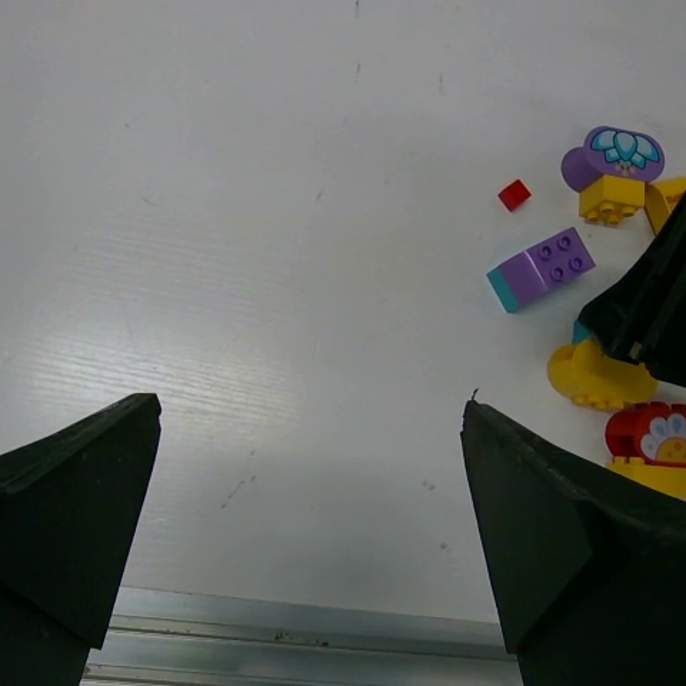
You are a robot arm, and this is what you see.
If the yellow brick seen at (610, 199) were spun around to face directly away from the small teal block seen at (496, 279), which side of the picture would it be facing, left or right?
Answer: right
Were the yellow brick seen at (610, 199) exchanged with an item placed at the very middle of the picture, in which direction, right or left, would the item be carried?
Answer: right
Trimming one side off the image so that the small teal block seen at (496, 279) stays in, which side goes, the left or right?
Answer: left
